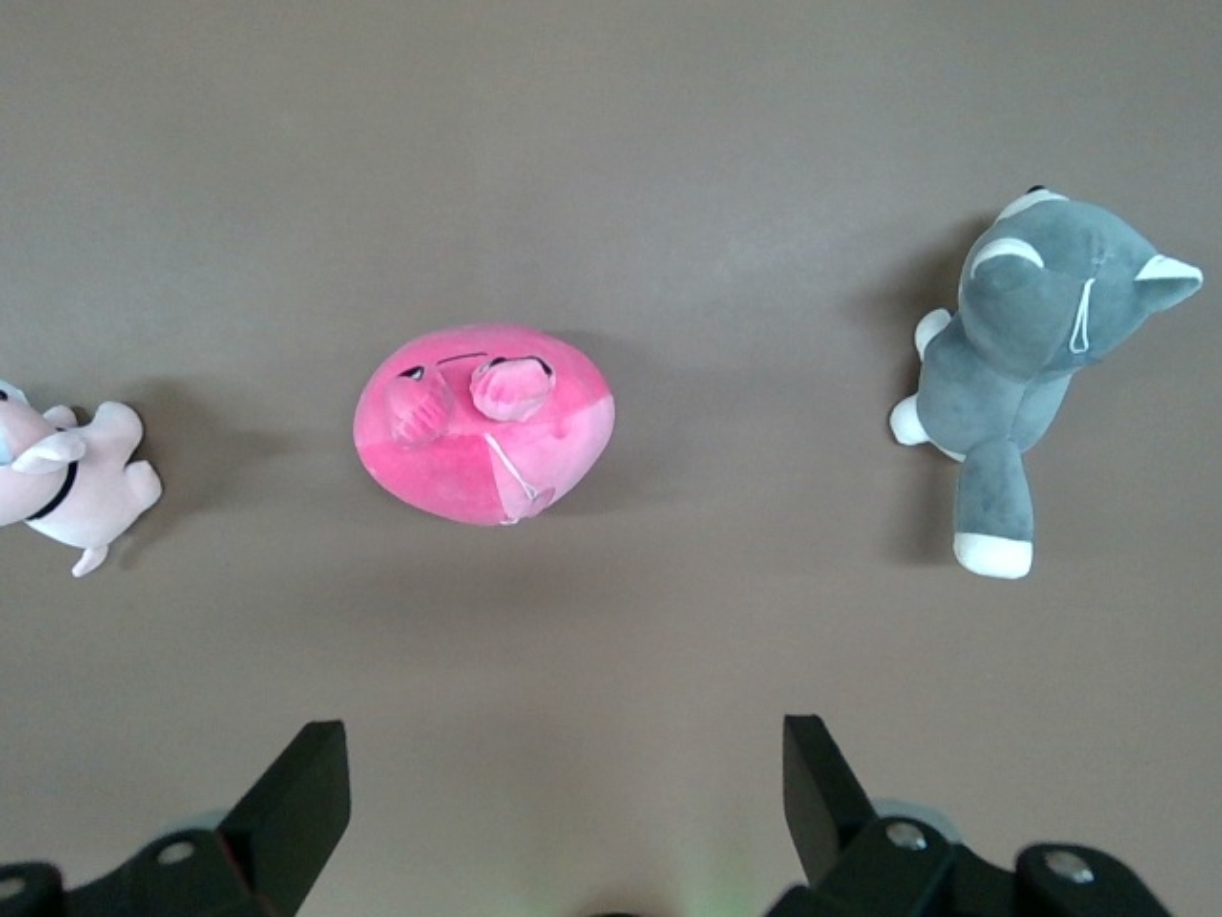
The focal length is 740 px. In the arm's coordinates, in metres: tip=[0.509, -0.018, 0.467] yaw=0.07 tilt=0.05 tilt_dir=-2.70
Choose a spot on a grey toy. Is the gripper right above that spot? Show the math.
Grey toy: pixel (1062, 277)
Spot straight below the gripper: (625, 456)
Gap right in the image ~ 0.277 m
Gap up in the image ~ 0.129 m
Image right, in the arm's axes = (cos(yaw), sin(yaw)) = (cos(0.07), sin(0.07)) = (0.998, 0.070)
Image up, in the arm's axes = (-sin(yaw), cos(yaw)) = (-0.070, 0.998)
Move = gap right * image right + gap up * image up = 0.277 * (0.998, 0.070) + 0.129 * (-0.070, 0.998) = (0.267, 0.148) m
New position = tip + move = (0.509, -0.018) + (0.267, 0.148) = (0.776, 0.130) m
Length of the move = sqrt(0.267**2 + 0.148**2) = 0.305 m
Lined up (within 0.02 m)? 0.305 >= 0.02, so no
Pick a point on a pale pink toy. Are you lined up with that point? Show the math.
Pale pink toy: pixel (485, 421)
Spot straight below the gripper: (625, 456)
Gap right in the image ~ -0.082 m
Gap up in the image ~ 0.045 m
Image right, in the arm's axes = (cos(yaw), sin(yaw)) = (cos(0.07), sin(0.07)) = (0.998, 0.070)
Image up, in the arm's axes = (-sin(yaw), cos(yaw)) = (-0.070, 0.998)
Move = gap right * image right + gap up * image up = -0.082 * (0.998, 0.070) + 0.045 * (-0.070, 0.998) = (-0.085, 0.039) m
New position = tip + move = (0.509, -0.018) + (-0.085, 0.039) = (0.424, 0.021) m
Length of the move = sqrt((-0.085)**2 + 0.039**2) = 0.094 m
Lined up (within 0.02 m)? 0.094 >= 0.02, so no
